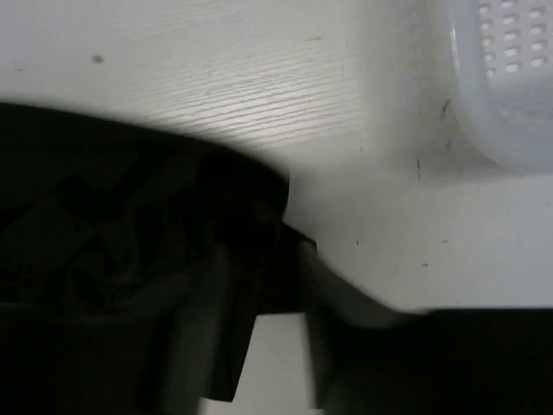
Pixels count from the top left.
How far does pixel (422, 170) lie from the point of view of this shot? Tell me briefly.
Depth: 23.1 centimeters.

Given pixel (367, 33) and pixel (270, 316), return the one farther from the camera. Answer in a sentence.
Pixel (270, 316) is deeper.

Please report the distance between the lens and pixel (400, 298). Tell me briefly.
Close to 24.9 centimeters.

